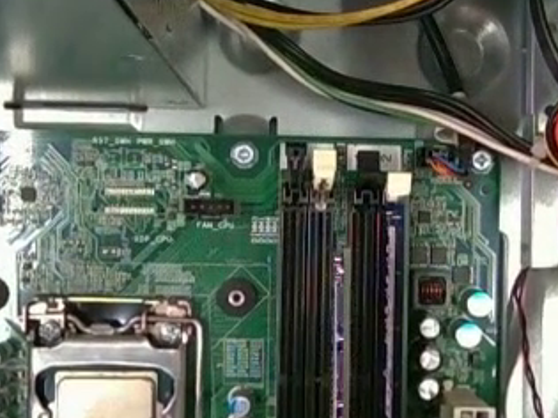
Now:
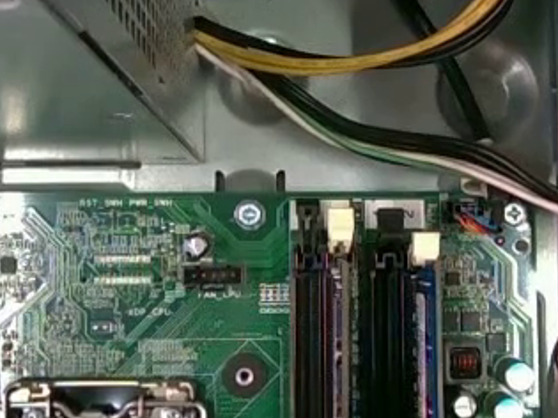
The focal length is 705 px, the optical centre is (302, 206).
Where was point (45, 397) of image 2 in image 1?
[60, 311]
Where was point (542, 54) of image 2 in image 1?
[514, 16]
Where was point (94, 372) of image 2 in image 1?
[103, 291]
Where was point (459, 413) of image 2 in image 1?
[424, 333]
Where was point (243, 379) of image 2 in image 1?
[235, 301]
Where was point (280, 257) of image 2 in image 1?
[270, 193]
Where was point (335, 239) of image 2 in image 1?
[319, 177]
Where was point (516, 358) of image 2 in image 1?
[477, 289]
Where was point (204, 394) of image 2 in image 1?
[200, 312]
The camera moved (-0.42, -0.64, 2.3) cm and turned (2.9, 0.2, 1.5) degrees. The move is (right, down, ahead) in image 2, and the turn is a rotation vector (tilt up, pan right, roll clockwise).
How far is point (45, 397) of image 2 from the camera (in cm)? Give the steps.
In image 1: (60, 311)
Lens distortion: small
With the camera's turn undone = (60, 311) rotated by (-2.9, -0.2, -1.5) degrees = (58, 354)
Disparity in y = 354 - 397 = -43 px
Pixels from centre = 354 - 206 = 148 px
Depth = (focal length * move down - pixels from centre * move ahead) / disparity = (705 * (-0.64) - 148 * 2.3) / (-43) = (-451.2 - 340.4) / (-43) = -791.6 / (-43) = 18.4 cm
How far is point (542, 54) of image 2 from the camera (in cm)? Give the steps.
In image 1: (514, 16)
Lens distortion: small
With the camera's turn undone = (514, 16) rotated by (-2.9, -0.2, -1.5) degrees = (504, 49)
Disparity in x = 504 - 542 = -38 px
Pixels from centre = 504 - 302 = 202 px
Depth = (focal length * move right - pixels from centre * move ahead) / disparity = (705 * (-0.42) - 202 * 2.3) / (-38) = (-296.1 - 464.6) / (-38) = -760.7 / (-38) = 20.0 cm
